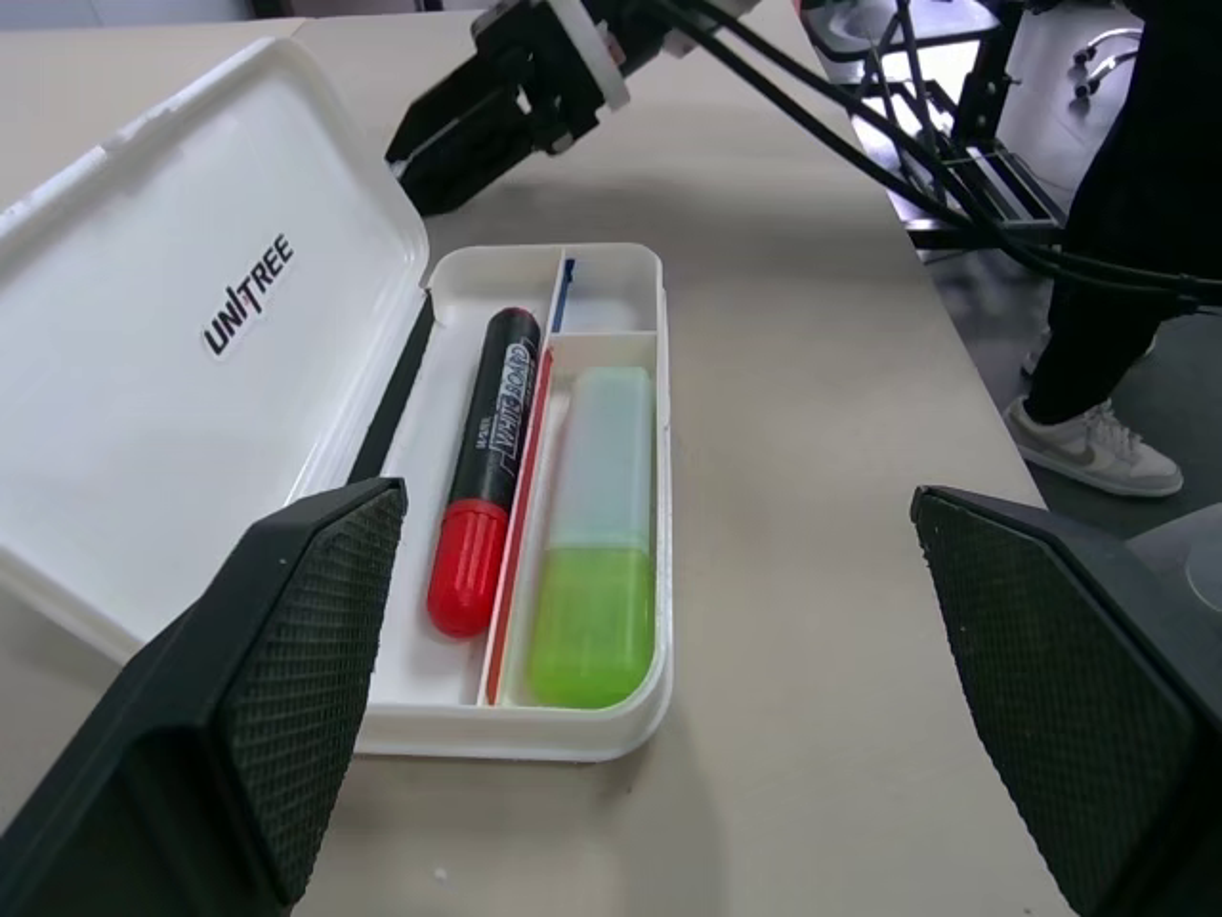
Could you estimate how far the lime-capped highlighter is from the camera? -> Approximately 16.4 cm
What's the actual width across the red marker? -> Approximately 1.6 cm
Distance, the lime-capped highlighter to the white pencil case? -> Approximately 9.2 cm
